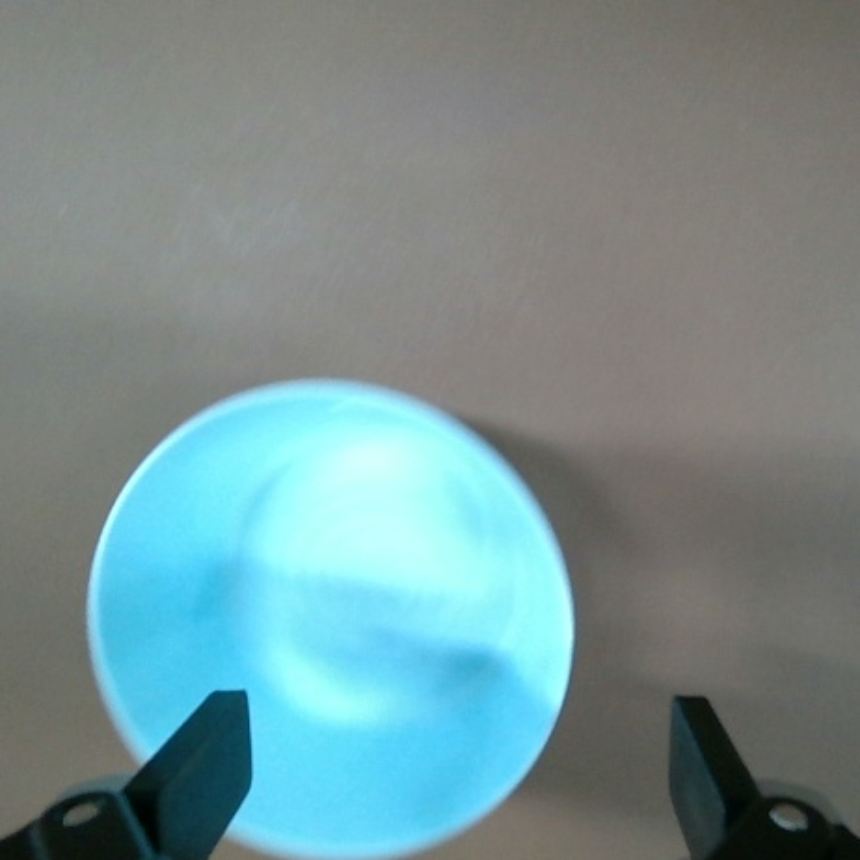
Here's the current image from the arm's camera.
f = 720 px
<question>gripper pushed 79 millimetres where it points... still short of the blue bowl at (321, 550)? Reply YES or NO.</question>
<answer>NO</answer>
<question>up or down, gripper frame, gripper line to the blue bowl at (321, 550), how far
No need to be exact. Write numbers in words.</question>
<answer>up: twenty-five millimetres</answer>
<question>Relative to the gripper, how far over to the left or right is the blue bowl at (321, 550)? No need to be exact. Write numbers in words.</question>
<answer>left: forty-five millimetres</answer>
